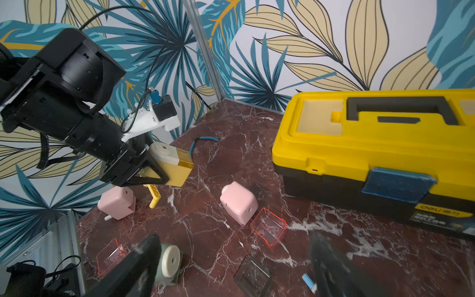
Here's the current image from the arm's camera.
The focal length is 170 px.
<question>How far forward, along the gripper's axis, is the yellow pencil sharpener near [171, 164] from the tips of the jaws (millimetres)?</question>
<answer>205</answer>
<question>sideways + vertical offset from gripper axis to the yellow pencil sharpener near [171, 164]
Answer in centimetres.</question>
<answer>11.9 left and 8.1 down</answer>
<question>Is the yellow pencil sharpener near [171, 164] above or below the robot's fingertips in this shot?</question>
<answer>above</answer>
